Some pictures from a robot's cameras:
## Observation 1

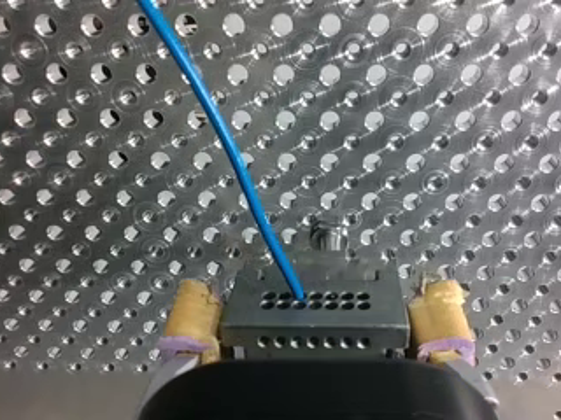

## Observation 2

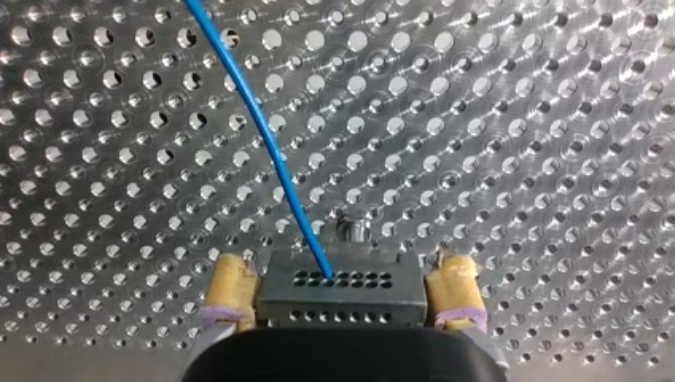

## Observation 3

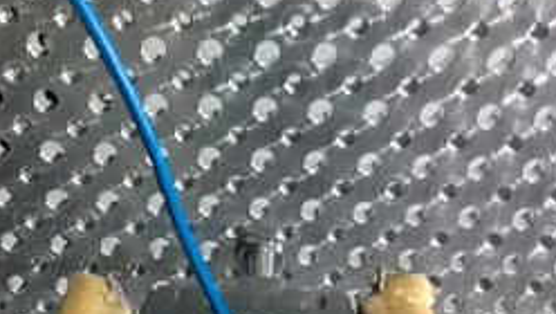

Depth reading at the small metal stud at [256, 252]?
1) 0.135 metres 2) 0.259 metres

2)

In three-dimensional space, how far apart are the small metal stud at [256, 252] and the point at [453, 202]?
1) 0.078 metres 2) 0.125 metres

1)

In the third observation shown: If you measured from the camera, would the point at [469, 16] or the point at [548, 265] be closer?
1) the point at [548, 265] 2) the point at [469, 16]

2)

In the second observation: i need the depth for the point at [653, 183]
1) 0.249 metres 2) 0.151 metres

1)

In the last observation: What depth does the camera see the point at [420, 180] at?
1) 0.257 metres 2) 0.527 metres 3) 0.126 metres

1)

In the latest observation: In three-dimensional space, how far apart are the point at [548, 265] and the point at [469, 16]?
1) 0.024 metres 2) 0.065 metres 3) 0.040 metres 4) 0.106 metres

4)

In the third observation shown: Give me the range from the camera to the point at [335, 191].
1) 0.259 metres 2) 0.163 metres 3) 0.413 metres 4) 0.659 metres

1)

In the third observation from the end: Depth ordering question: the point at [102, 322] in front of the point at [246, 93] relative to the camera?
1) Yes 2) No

2)

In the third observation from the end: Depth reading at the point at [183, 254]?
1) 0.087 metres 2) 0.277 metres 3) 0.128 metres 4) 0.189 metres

2)

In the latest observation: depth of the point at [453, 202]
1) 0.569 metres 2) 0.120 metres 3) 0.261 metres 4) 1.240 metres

3)

